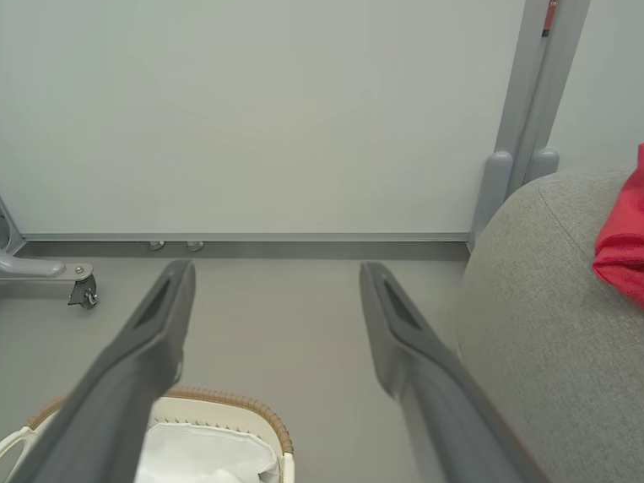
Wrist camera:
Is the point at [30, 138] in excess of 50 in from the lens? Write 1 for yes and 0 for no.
0
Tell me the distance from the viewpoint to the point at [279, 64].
Roughly 0.619 m
